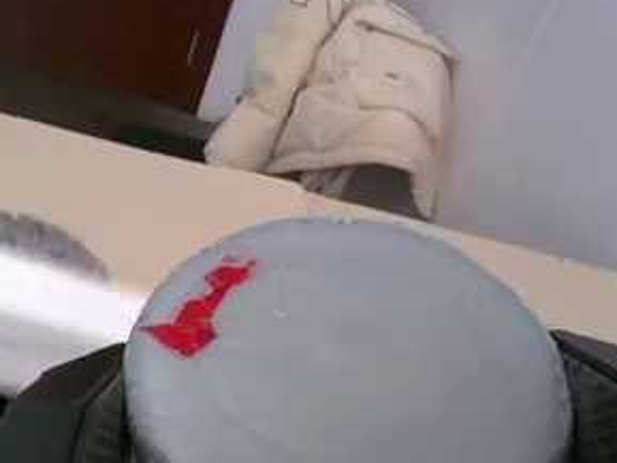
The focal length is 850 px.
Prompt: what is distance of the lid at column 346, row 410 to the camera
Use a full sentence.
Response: The camera is separated from the lid at column 346, row 410 by 3.4 inches.

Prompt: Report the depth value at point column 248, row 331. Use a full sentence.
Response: Point column 248, row 331 has a depth from the camera of 3.7 inches.

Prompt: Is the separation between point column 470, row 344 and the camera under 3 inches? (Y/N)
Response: N

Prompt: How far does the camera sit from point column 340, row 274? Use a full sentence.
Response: Measured from the camera, point column 340, row 274 is 4.0 inches away.

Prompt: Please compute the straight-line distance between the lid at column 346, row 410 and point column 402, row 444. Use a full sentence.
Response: The lid at column 346, row 410 and point column 402, row 444 are 0.3 inches apart.

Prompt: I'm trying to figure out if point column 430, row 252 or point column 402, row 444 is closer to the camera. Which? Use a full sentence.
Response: Between point column 430, row 252 and point column 402, row 444, the one closer to the camera is point column 402, row 444.

